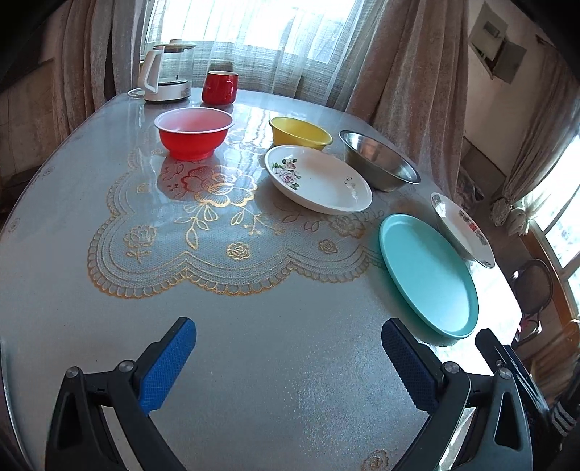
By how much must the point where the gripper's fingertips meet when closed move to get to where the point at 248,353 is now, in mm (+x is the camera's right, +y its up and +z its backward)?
(-28, -37, -14)

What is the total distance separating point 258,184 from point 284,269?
5.02 inches

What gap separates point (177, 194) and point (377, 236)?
253 millimetres

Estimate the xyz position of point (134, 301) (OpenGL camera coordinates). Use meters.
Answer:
(-0.118, -0.038, -0.138)

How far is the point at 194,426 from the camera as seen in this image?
0.330 feet

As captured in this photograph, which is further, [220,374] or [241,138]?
[241,138]

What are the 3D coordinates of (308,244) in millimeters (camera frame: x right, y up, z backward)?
(21, 8, -229)

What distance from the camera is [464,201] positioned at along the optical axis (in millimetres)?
1581

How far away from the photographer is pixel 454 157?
1067 mm

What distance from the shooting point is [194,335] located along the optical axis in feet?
0.346

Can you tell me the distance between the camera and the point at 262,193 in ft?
0.859

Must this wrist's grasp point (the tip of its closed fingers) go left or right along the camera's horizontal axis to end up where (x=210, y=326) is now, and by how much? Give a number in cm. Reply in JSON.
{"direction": "left", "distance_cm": 5.7}

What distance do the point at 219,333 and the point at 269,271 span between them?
2.78 inches

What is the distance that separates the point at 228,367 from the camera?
134mm

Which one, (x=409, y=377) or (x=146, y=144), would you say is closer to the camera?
(x=409, y=377)

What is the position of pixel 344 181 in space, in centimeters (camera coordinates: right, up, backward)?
(8.7, 11.0, -32.4)

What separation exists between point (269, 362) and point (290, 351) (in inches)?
0.73

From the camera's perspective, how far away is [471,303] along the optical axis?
247 millimetres

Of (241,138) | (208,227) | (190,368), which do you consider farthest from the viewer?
(241,138)

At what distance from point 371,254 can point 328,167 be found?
0.163 m

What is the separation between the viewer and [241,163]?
0.959ft

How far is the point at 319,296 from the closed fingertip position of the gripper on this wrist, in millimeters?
68

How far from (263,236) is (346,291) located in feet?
0.318

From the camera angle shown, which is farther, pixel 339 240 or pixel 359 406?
pixel 339 240

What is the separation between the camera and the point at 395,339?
9.0 cm

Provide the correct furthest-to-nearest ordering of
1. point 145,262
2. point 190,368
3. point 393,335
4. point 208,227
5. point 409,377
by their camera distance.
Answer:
point 208,227, point 145,262, point 190,368, point 393,335, point 409,377

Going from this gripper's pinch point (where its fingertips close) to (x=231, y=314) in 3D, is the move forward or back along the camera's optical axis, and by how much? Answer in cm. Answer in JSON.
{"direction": "forward", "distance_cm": 2.9}
